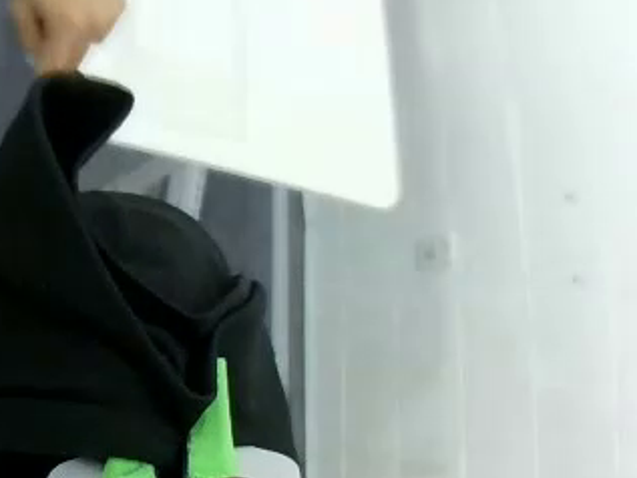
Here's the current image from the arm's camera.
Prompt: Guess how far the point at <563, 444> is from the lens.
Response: 4.7 feet

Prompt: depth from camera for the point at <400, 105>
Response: 6.4 feet

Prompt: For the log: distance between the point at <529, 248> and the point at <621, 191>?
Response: 0.8 feet

